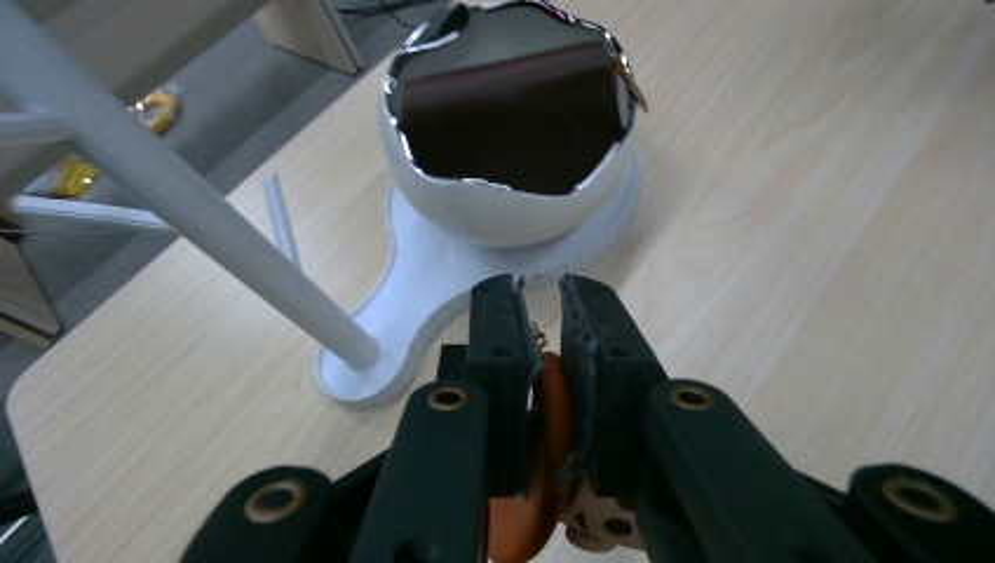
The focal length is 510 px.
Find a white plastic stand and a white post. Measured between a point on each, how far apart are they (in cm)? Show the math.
White plastic stand: at (437, 266), depth: about 30.6 cm
White post: at (45, 85), depth: about 13.2 cm
Gap across the image: about 9.2 cm
Depth gap = 30.6 - 13.2 = 17.4 cm
Straight-line distance = sqrt(gap across the image^2 + depth gap^2) = sqrt(9.2^2 + 17.4^2) = 19.7 cm
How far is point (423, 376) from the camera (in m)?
0.284
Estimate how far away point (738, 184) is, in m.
0.295
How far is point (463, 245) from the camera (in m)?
0.310
